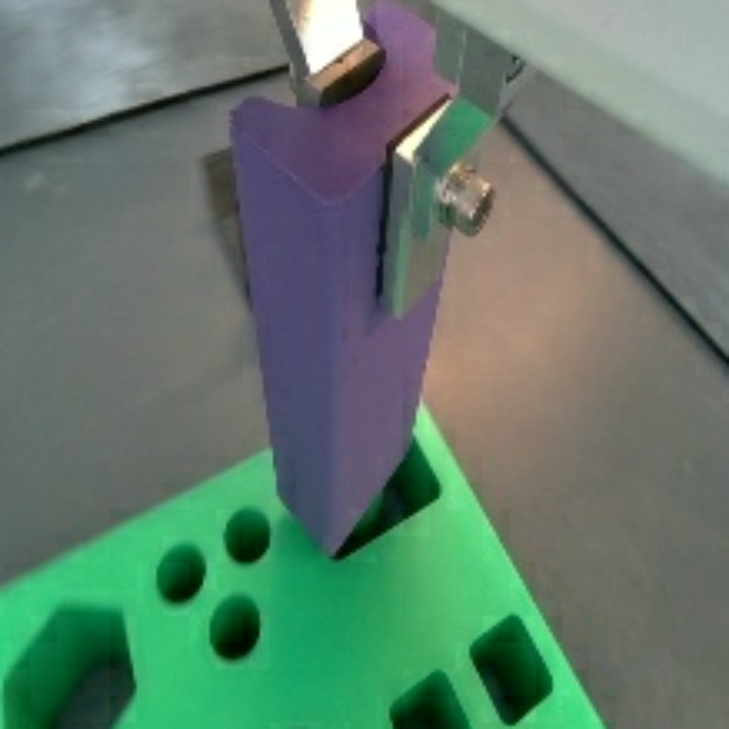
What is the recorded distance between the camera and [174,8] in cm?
48.1

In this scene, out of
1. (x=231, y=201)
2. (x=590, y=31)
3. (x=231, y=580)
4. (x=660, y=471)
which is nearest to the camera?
(x=590, y=31)

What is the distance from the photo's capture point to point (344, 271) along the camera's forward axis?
125 millimetres

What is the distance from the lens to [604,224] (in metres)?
0.441

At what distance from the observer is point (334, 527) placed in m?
0.211

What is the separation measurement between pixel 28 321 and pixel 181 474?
15.6cm

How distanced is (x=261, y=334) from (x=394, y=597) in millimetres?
116

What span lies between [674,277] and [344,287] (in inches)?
14.31

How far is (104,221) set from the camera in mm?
411

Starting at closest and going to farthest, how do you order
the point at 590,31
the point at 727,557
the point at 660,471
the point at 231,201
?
1. the point at 590,31
2. the point at 727,557
3. the point at 660,471
4. the point at 231,201

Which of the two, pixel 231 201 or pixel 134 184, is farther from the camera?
pixel 134 184

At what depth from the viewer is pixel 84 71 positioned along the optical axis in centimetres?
46.1

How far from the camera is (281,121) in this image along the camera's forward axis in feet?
0.391

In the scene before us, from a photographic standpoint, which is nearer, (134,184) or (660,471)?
(660,471)

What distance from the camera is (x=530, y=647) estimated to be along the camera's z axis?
0.226 meters

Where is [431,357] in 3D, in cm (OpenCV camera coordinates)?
(4.6, -0.4, 36.2)

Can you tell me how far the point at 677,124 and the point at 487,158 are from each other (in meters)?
0.441

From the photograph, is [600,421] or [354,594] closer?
[354,594]

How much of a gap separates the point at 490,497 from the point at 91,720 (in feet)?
0.740

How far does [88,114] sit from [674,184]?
0.505m

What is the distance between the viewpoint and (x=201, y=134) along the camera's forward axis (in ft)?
1.565

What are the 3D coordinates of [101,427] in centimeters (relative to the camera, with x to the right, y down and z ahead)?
(-16.4, 3.0, 31.8)

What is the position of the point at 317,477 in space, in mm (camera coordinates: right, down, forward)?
(-17, 31, 189)
